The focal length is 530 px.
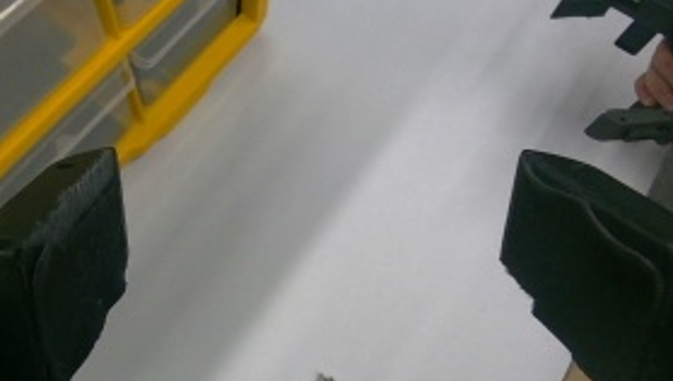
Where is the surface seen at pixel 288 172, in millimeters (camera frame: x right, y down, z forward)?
(-38, -14, 402)

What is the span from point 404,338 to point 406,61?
23.2 cm

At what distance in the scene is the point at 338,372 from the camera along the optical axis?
357 millimetres

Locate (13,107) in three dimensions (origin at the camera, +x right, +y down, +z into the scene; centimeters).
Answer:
(-15.4, -4.0, 23.5)

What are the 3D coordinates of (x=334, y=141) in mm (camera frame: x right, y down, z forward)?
(-3, -39, 419)

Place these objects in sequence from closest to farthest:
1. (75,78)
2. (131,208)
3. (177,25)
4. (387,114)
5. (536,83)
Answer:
(75,78) → (177,25) → (131,208) → (387,114) → (536,83)

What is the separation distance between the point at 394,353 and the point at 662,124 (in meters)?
0.23

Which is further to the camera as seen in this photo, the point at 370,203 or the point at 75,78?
the point at 370,203

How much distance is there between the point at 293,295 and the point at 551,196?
0.30 meters

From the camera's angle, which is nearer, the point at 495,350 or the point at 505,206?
the point at 495,350

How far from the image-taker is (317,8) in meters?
0.46

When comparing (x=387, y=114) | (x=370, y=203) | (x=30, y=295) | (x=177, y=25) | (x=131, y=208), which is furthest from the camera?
(x=387, y=114)

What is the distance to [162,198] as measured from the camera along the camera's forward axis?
0.37 meters

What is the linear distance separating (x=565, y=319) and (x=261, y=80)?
36.7 cm

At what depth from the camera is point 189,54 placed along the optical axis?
372 millimetres

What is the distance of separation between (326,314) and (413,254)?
3.19 inches

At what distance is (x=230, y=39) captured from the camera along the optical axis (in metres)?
0.40

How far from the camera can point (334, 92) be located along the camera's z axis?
0.43 metres

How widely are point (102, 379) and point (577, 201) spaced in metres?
0.33

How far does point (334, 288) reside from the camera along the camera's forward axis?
37.7 centimetres

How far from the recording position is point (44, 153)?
26.6 cm

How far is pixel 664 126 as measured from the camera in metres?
0.35

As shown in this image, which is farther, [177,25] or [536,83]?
[536,83]
